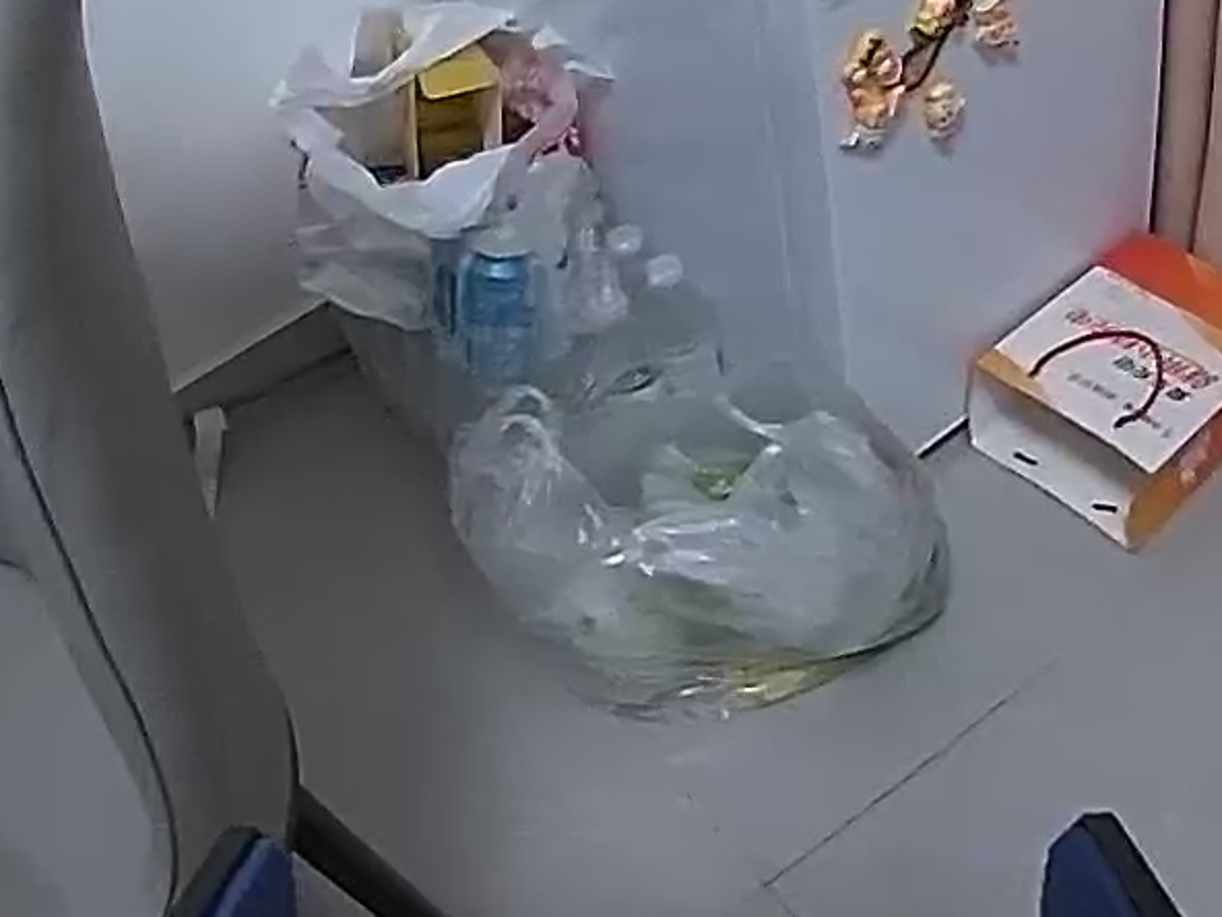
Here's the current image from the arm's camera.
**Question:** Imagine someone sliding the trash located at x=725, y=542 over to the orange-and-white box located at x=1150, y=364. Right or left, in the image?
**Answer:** right

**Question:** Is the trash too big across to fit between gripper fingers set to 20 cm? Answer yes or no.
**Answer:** yes

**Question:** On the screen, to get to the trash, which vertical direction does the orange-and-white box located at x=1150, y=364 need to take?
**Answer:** down

